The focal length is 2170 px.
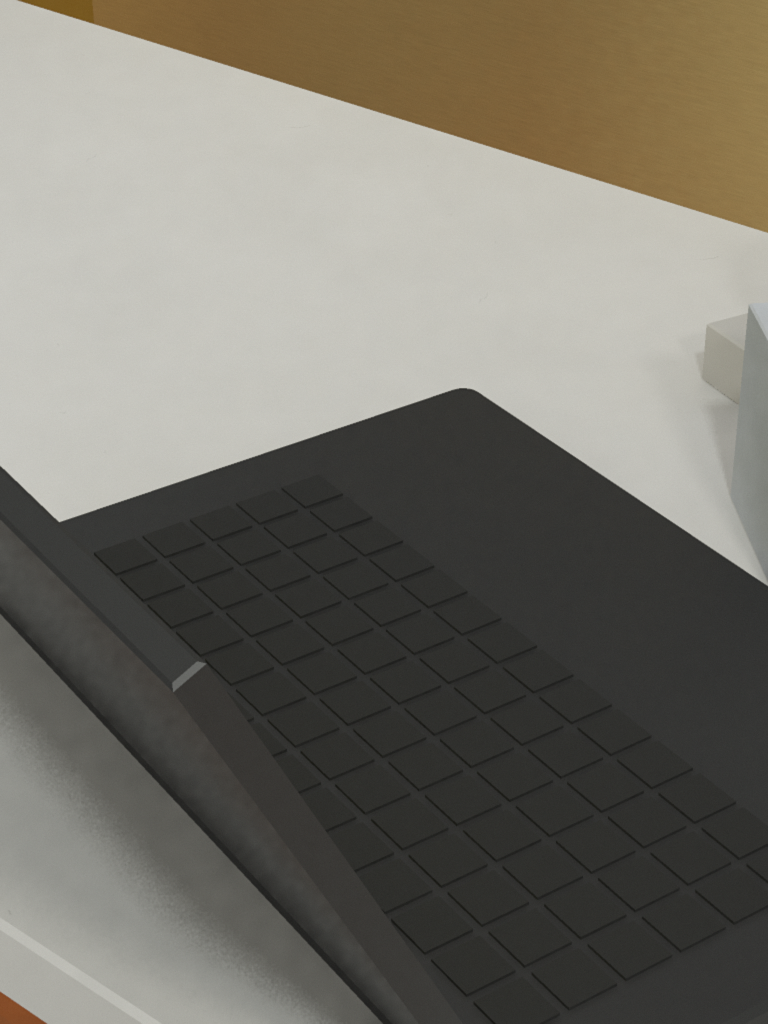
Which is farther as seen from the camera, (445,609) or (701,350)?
(701,350)

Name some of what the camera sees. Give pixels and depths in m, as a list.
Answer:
- laptop [438, 711]: 0.670 m

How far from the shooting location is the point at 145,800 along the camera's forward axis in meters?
0.654

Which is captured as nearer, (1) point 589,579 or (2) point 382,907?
(2) point 382,907

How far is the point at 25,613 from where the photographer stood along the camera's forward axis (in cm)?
62.7

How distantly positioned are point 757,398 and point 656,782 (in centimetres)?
17.1

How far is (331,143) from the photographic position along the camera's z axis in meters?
1.091

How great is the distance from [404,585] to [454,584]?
0.017m

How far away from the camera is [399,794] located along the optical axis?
2.087 feet

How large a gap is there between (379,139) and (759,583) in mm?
440

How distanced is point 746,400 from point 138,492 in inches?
8.85

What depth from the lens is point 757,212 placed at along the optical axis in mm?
1413

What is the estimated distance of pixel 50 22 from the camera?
124.5 centimetres

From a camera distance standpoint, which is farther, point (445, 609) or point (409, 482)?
point (409, 482)

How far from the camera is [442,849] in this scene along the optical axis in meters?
0.615

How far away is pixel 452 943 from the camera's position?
584 millimetres

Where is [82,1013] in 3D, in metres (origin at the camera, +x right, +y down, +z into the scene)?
(-0.083, 0.138, 0.598)

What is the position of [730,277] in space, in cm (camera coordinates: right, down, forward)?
(15.3, -10.4, 95.8)
